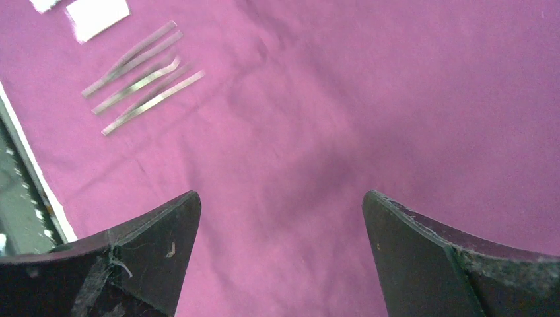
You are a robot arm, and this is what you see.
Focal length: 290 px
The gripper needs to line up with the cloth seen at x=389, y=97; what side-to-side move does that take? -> I'd say 10.6 centimetres right.
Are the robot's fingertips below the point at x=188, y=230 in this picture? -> No.
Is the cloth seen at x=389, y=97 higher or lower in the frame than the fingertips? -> In the frame, the cloth seen at x=389, y=97 appears higher than the fingertips.
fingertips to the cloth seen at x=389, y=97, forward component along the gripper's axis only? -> 14.7 centimetres.
